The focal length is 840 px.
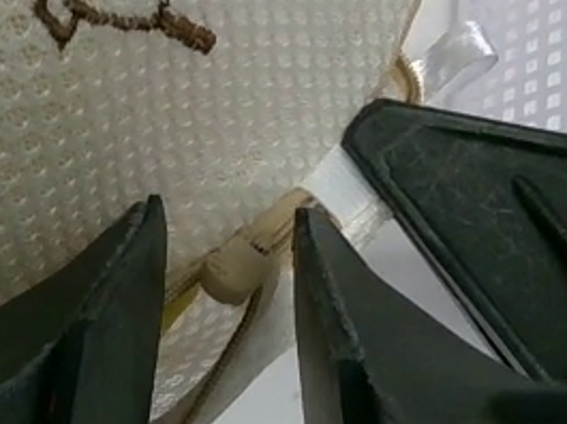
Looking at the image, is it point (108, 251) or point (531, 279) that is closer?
point (108, 251)

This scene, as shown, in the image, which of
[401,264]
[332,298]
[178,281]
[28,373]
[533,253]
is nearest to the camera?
[28,373]

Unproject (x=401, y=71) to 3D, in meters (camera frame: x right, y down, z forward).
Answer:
(0.025, -0.030, 0.175)

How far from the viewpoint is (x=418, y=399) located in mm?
71

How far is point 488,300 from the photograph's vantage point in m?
0.172

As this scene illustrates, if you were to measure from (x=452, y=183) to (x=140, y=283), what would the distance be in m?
0.078

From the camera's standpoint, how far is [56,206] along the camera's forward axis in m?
0.124

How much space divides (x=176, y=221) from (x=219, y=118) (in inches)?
0.82

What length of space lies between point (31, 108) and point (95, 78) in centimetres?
1.0

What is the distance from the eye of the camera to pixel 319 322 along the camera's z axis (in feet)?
0.309

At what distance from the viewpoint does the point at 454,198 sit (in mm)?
172

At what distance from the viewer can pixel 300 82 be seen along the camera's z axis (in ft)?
0.497

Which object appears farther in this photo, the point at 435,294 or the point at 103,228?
the point at 435,294

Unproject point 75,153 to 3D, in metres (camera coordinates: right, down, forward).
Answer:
(-0.030, -0.009, 0.121)

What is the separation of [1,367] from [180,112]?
6.3 centimetres

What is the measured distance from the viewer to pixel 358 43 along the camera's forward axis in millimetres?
159

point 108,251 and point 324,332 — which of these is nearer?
point 324,332

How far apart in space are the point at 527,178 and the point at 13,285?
0.103 meters

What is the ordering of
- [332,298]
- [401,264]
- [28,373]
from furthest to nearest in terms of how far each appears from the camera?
[401,264] > [332,298] > [28,373]

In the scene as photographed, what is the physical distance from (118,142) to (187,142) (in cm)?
1.4

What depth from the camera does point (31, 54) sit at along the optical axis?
0.363 ft

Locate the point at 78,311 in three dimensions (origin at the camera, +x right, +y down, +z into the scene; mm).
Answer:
(-23, 11, 96)

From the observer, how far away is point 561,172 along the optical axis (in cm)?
17.3
